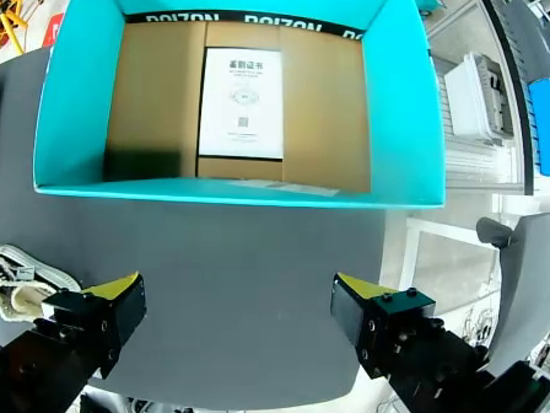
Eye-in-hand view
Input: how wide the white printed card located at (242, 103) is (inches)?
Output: About 4.4 inches, judging by the image.
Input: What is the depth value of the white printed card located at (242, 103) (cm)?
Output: Close to 34.6 centimetres.
